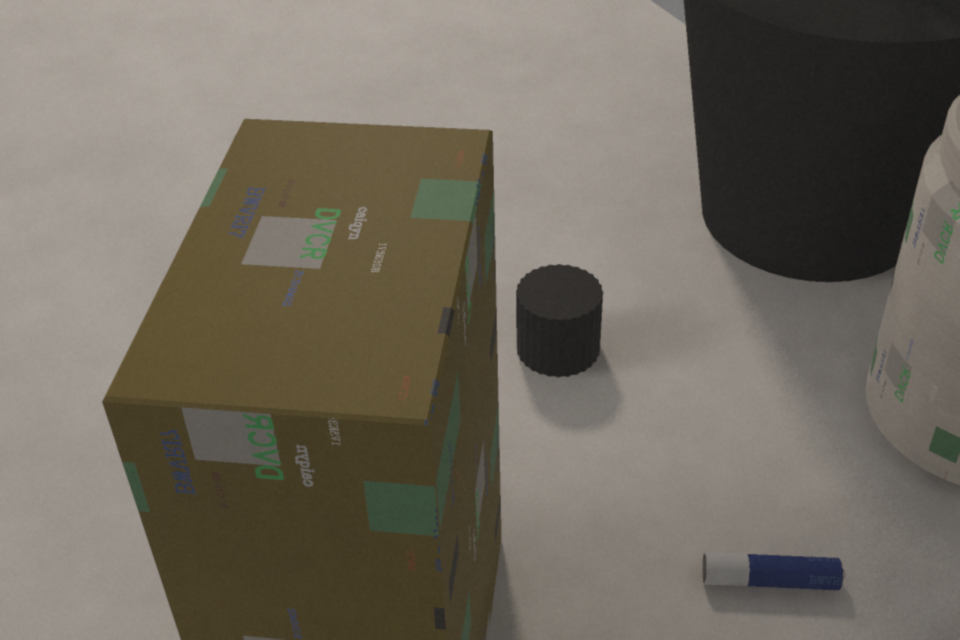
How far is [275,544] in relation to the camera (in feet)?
0.852

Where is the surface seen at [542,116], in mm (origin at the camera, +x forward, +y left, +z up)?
(617, -32, 104)

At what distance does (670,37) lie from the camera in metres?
0.676

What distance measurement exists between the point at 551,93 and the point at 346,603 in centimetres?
41.2

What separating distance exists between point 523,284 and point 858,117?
139mm

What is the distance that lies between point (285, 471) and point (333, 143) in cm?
9.5

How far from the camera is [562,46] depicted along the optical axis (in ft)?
2.202

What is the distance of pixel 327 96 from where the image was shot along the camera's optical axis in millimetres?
637

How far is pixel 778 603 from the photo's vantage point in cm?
39.2

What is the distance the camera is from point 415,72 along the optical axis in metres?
0.654

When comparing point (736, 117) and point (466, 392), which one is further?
point (736, 117)

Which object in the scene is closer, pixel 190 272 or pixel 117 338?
pixel 190 272

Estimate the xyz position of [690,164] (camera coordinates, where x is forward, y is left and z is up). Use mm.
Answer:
(581, -102, 75)

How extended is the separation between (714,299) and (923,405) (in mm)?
115

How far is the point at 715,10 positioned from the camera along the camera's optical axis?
44.6cm

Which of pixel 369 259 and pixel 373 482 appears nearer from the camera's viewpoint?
pixel 373 482

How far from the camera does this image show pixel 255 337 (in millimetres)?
248
